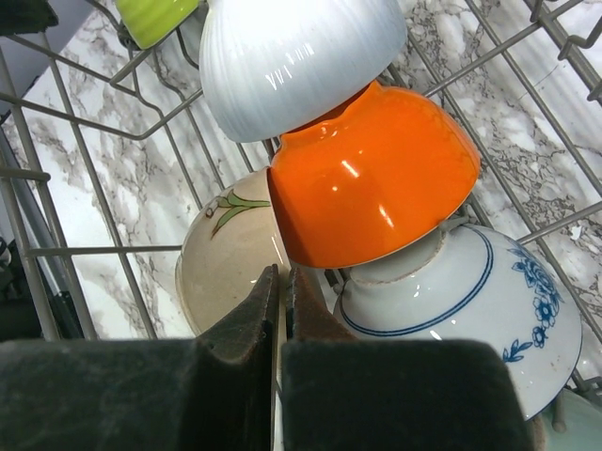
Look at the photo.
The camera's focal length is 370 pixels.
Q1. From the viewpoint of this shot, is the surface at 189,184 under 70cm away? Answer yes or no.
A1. yes

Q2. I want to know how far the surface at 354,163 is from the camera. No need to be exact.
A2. about 16cm

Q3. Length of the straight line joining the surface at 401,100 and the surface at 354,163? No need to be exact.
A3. about 4cm

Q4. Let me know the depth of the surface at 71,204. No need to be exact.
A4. about 40cm

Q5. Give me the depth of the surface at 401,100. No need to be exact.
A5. about 17cm

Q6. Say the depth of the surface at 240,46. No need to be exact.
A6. about 17cm

